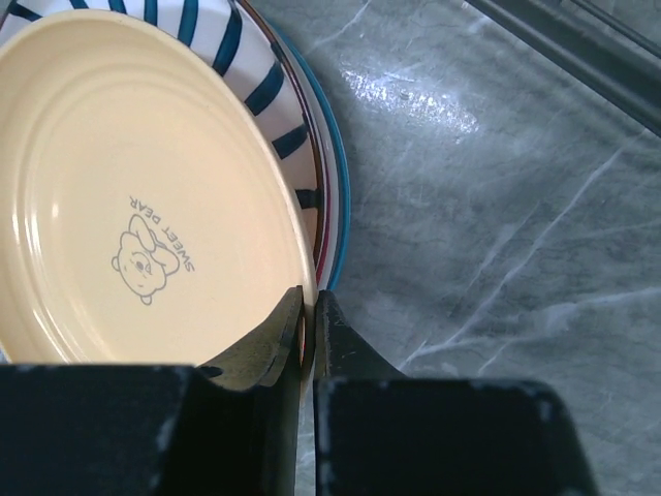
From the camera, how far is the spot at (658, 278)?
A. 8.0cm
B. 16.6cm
B
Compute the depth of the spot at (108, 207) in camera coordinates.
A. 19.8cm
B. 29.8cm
A
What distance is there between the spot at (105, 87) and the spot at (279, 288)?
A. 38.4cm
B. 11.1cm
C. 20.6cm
B
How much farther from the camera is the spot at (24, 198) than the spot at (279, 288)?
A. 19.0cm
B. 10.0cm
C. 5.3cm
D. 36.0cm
C
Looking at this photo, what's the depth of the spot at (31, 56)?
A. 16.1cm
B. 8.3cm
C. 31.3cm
A
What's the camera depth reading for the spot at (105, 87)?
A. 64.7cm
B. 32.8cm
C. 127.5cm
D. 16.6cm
D
